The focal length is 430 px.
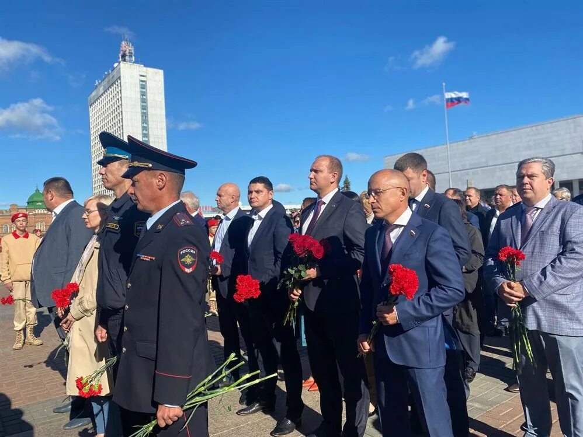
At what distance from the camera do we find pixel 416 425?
159 inches

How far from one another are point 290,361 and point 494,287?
2.05m

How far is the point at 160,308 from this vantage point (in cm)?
234

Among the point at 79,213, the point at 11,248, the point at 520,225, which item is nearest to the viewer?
the point at 520,225

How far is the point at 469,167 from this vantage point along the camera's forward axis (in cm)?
5253

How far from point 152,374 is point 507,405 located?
3.80 m

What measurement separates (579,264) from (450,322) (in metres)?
1.00

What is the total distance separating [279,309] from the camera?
15.0 ft

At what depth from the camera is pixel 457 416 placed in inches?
130

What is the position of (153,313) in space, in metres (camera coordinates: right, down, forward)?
(-0.78, 0.54, 2.43)

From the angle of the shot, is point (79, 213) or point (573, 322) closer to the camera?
point (573, 322)

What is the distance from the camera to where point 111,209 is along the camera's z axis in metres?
3.78

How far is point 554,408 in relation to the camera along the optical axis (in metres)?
4.37

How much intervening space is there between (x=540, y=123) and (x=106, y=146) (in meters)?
51.6

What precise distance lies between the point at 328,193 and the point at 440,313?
1655mm

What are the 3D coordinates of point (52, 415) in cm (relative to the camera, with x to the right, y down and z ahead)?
(-278, 229, 498)

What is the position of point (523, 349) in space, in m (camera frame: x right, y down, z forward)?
(1.82, 1.02, 3.35)

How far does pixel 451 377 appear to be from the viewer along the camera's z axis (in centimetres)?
328

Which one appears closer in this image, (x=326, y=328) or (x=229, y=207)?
(x=326, y=328)

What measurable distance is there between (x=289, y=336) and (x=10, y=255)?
6.77 meters

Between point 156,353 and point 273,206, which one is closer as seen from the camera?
point 156,353

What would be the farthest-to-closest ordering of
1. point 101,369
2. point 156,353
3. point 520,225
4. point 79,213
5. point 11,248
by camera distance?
point 11,248 > point 79,213 > point 520,225 > point 101,369 > point 156,353

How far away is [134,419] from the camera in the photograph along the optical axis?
8.61 ft
